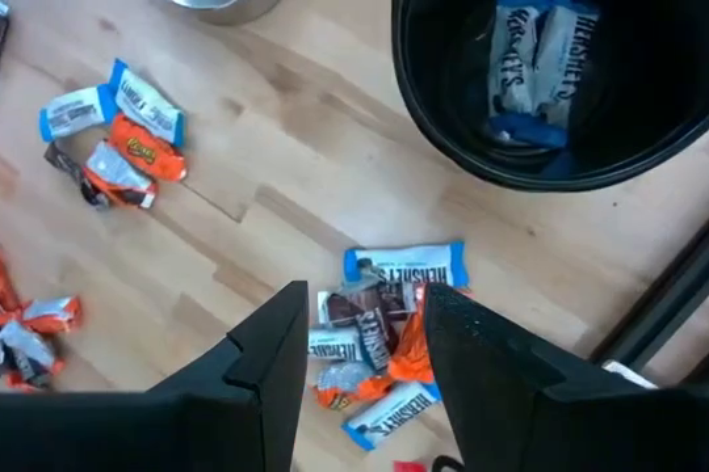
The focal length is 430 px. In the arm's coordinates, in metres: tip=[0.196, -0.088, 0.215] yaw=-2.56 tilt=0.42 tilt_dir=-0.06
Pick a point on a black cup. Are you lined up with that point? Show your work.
Black cup: at (672, 67)
Going straight down, the gripper lands at: (454, 227)
Offset right in the picture ~ 0.122 m
Offset up in the picture ~ 0.098 m
Picture right, in the arm's axes = (cos(yaw), sin(yaw)) = (cos(-2.56), sin(-2.56)) = (-0.836, -0.549)
Picture up, in the arm's axes = (-sin(yaw), cos(yaw)) = (0.549, -0.836)
Move = offset right * picture right + offset up * picture up = 0.122 * (-0.836, -0.549) + 0.098 * (0.549, -0.836) = (-0.048, -0.149) m
Target = tip + move = (0.196, -0.088) + (-0.048, -0.149) = (0.148, -0.237) m
Length of the move = sqrt((-0.048)**2 + (-0.149)**2) = 0.157 m
Lined up (within 0.02 m)? 0.157 >= 0.02, so no
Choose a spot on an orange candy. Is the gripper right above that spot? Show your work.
Orange candy: at (147, 151)
Going straight down, the gripper lands at: (454, 227)
Offset right in the picture ~ -0.252 m
Offset up in the picture ~ 0.061 m
Picture right, in the arm's axes = (cos(yaw), sin(yaw)) = (cos(-2.56), sin(-2.56)) = (-0.836, -0.549)
Picture up, in the arm's axes = (-sin(yaw), cos(yaw)) = (0.549, -0.836)
Move = offset right * picture right + offset up * picture up = -0.252 * (-0.836, -0.549) + 0.061 * (0.549, -0.836) = (0.244, 0.087) m
Target = tip + move = (0.196, -0.088) + (0.244, 0.087) = (0.440, -0.001) m
Length of the move = sqrt(0.244**2 + 0.087**2) = 0.259 m
Lined up (within 0.02 m)? 0.259 >= 0.02, so no
